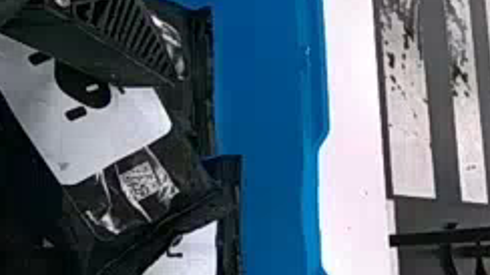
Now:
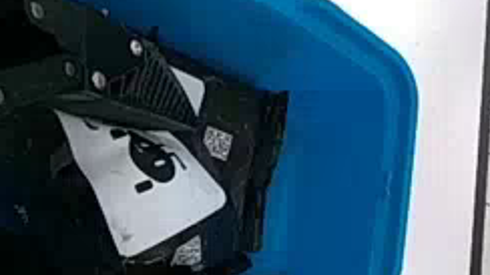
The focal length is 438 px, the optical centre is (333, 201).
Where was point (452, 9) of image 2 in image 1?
out of view
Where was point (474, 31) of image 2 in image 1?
out of view
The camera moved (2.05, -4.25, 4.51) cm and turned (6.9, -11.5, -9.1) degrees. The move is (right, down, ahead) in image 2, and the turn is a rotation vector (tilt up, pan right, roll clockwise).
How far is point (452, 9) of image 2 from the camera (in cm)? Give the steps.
In image 1: out of view, so can't triangulate
Estimated depth ~ 37.7 cm
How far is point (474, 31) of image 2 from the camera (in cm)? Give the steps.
In image 1: out of view, so can't triangulate
Estimated depth ~ 39.5 cm
